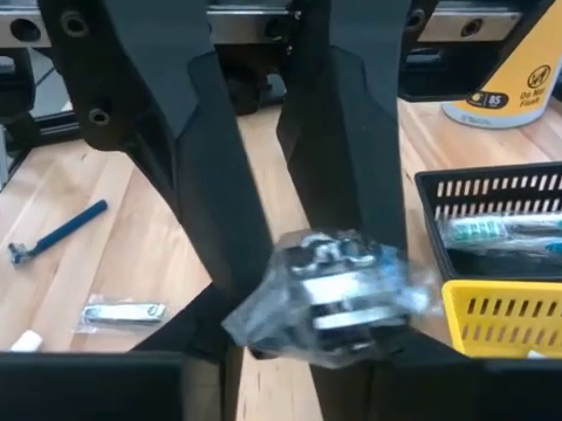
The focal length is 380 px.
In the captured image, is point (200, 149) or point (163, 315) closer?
point (200, 149)

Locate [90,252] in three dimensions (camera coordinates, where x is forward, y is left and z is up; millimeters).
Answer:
(375, 197, -43)

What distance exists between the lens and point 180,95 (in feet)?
0.21

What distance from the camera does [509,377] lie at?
0.04m

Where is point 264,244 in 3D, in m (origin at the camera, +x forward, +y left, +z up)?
(0.061, 0.003, -0.005)

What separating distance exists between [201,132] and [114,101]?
0.04 meters

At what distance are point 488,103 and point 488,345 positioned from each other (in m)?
0.28

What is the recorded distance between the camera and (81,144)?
1.807 ft

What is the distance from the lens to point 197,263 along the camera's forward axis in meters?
0.35

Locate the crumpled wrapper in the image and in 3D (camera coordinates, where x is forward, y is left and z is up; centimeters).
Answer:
(376, 281), at (6.0, -1.5, -1.1)

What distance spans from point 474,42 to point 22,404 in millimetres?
153

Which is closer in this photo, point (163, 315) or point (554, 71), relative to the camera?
point (163, 315)

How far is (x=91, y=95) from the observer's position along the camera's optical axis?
0.285ft

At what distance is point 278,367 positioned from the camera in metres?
0.27

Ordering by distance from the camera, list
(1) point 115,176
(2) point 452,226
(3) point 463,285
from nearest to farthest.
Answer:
1. (3) point 463,285
2. (2) point 452,226
3. (1) point 115,176

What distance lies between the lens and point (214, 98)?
0.210 feet

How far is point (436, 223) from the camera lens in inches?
11.38
